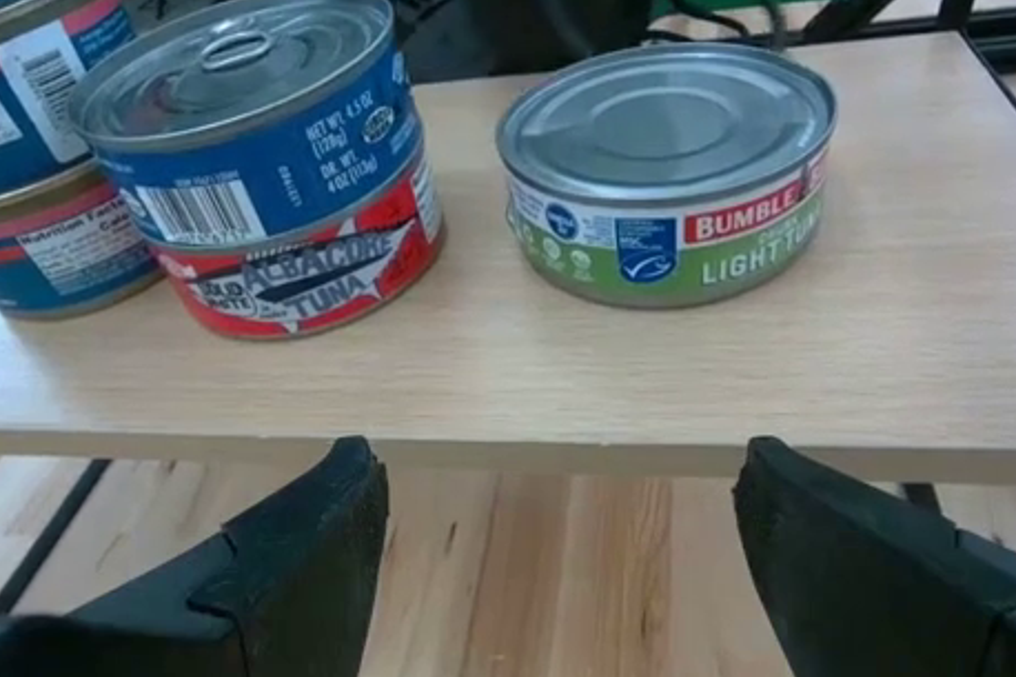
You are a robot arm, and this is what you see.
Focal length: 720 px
Input: Does the blue-labelled tin near (267, 156) appear to the left or to the right of the green-labelled tin near (675, 167) in the frame?
Output: Left.
Input: Check this for me: is the green-labelled tin near (675, 167) wider than 1 inch?
Output: Yes.
